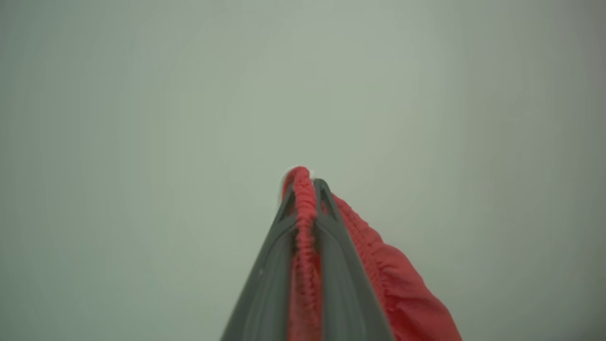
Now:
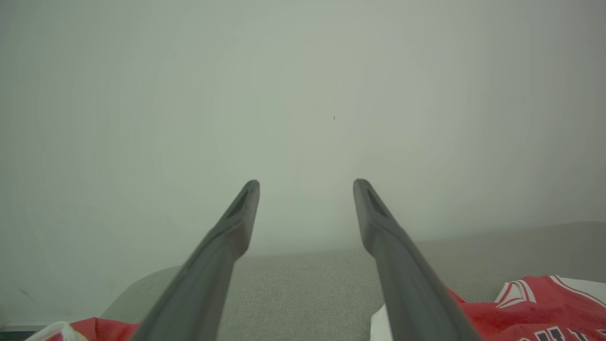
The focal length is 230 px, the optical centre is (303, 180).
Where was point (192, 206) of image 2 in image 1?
out of view
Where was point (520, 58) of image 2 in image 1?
[541, 168]
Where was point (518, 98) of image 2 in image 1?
[553, 206]
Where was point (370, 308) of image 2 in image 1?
out of view
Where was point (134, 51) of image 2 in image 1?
[143, 244]
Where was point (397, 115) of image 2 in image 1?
[434, 256]
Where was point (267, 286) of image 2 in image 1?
out of view
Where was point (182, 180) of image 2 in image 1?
out of view
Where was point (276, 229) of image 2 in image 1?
out of view
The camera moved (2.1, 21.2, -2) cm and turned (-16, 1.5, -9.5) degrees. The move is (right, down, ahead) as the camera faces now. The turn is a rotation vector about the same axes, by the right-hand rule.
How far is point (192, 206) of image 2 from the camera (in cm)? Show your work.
Match in image 1: out of view, so can't triangulate
Depth by eye: about 54.4 cm
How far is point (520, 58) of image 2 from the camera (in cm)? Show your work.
Match in image 1: (541, 168)
Lens distortion: too large to triangulate
Depth by eye: about 51.2 cm
